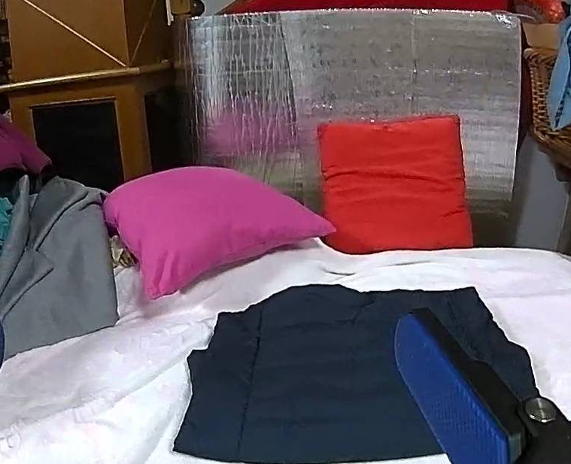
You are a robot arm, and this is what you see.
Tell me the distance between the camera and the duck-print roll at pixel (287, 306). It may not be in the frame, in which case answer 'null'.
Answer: null
